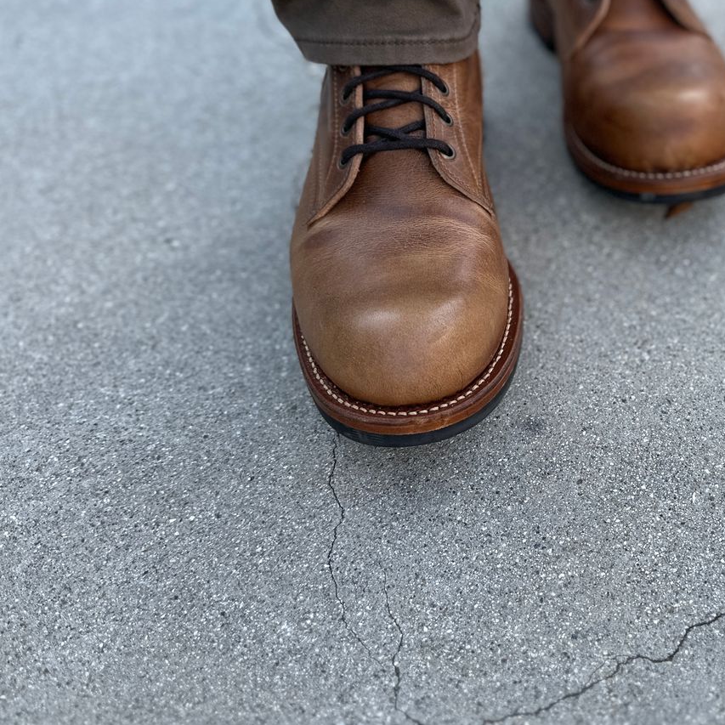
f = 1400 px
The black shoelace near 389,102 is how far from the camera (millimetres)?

approximately 766 mm

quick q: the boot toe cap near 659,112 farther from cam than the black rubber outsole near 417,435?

yes

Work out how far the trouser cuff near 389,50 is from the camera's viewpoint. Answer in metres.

approximately 0.766 m

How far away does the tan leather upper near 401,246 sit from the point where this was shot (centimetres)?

approximately 72.1 cm

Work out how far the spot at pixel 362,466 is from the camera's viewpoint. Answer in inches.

approximately 28.8 in

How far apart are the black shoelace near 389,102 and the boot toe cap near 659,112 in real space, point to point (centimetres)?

approximately 16.1 cm

